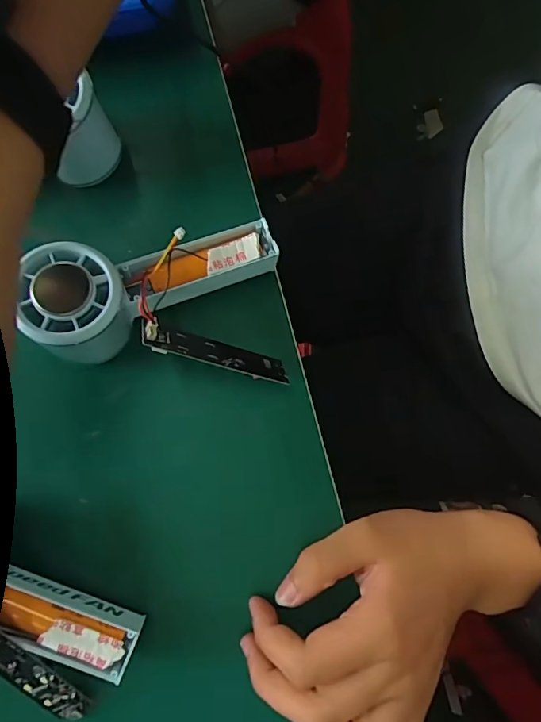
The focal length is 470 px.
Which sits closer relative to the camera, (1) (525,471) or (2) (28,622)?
(2) (28,622)

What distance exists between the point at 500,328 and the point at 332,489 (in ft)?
0.727

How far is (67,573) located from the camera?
0.268 m

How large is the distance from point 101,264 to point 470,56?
177.7 cm

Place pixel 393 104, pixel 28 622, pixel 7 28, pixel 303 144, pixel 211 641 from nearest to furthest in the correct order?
pixel 7 28
pixel 28 622
pixel 211 641
pixel 303 144
pixel 393 104

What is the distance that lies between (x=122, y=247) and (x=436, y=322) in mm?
287

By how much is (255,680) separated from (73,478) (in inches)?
6.01

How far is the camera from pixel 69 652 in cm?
23.7

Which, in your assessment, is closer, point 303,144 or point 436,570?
point 436,570

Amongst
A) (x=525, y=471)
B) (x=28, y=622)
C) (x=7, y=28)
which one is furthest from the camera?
(x=525, y=471)

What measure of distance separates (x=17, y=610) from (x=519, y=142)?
20.82 inches

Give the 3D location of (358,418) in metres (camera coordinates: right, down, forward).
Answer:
(0.089, 0.058, 0.473)

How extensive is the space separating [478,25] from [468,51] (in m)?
0.080

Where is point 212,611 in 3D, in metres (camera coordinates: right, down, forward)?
(-0.033, 0.145, 0.271)

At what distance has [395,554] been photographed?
0.853 ft

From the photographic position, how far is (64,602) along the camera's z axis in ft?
0.800

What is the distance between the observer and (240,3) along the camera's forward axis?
63.4cm

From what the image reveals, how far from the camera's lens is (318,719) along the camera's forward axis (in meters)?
0.229

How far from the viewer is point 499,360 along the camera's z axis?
0.406 m

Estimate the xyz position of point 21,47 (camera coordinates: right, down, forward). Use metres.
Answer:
(-0.080, -0.101, 0.150)

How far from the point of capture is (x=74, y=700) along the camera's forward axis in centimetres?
25.0

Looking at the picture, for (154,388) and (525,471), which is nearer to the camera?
(154,388)

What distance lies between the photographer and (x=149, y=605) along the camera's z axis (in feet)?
0.882
